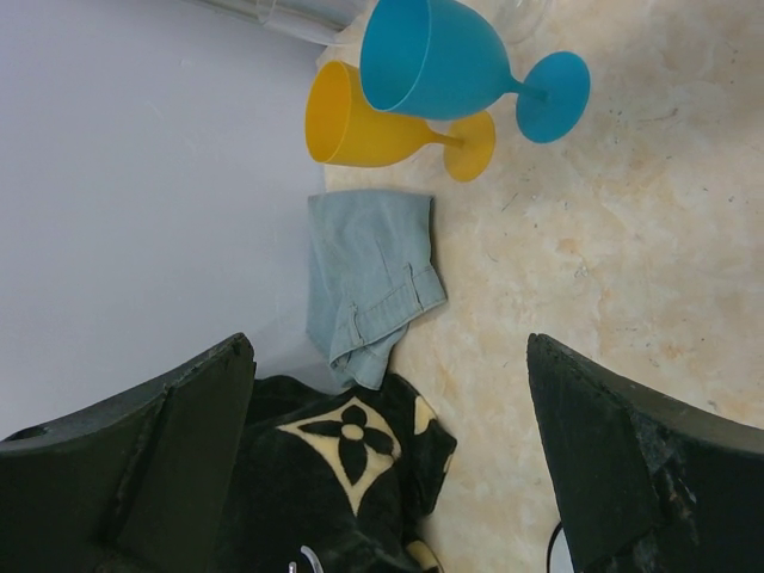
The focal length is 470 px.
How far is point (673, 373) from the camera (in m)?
0.32
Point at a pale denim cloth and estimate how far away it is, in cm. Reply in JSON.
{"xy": [375, 279], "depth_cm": 58.3}
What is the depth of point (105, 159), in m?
0.60
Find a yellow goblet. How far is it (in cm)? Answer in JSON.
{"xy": [351, 134], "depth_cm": 36.6}
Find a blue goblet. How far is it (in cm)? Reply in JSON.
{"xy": [433, 59], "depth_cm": 28.1}
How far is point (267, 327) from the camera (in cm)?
68.9
